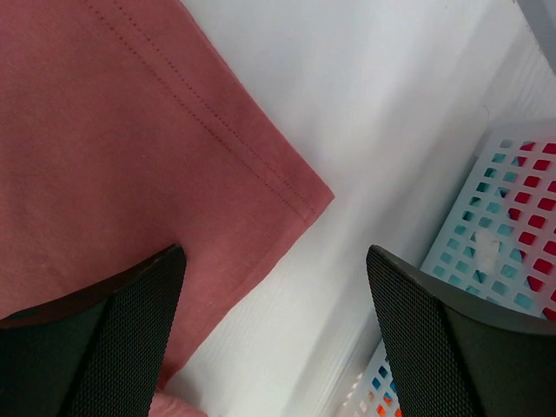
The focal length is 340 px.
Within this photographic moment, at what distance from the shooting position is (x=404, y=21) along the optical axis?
0.549 feet

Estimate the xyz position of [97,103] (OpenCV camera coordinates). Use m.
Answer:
(-0.062, -0.035, 0.114)

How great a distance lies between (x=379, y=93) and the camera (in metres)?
0.18

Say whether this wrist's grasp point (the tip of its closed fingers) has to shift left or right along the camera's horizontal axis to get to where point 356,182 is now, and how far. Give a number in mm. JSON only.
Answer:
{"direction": "right", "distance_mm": 46}

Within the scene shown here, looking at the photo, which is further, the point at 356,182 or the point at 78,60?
the point at 356,182

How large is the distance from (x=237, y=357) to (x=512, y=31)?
0.860 ft

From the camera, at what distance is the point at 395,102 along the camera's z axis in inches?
7.25

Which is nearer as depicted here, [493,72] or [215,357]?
[215,357]

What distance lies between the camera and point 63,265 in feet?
0.42

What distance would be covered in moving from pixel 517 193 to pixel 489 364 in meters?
0.17

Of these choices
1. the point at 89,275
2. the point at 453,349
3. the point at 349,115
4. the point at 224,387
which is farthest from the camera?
the point at 224,387

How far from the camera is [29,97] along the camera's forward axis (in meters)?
0.10

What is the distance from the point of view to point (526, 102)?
25.1cm

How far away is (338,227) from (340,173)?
0.03m

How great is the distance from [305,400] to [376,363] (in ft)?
0.19

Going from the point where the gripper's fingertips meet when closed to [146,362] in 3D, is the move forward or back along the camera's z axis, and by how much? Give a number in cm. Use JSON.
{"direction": "back", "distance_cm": 4.3}

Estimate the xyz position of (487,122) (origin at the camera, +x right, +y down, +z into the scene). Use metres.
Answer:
(0.145, -0.060, 0.235)

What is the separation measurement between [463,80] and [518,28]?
5.5 centimetres

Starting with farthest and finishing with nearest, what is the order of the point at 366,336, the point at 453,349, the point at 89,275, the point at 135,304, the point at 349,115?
1. the point at 366,336
2. the point at 349,115
3. the point at 89,275
4. the point at 135,304
5. the point at 453,349

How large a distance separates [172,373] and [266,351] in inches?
2.26

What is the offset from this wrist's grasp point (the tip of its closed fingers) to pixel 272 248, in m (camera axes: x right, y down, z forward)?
(-0.001, 0.003, 0.027)

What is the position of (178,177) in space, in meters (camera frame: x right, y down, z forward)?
(-0.041, -0.012, 0.138)

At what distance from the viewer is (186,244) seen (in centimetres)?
15.1

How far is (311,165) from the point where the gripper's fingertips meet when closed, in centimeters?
4.8

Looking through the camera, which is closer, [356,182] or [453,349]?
[453,349]

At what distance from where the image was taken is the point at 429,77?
0.19 m

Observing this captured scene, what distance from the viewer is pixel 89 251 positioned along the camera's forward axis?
131 mm
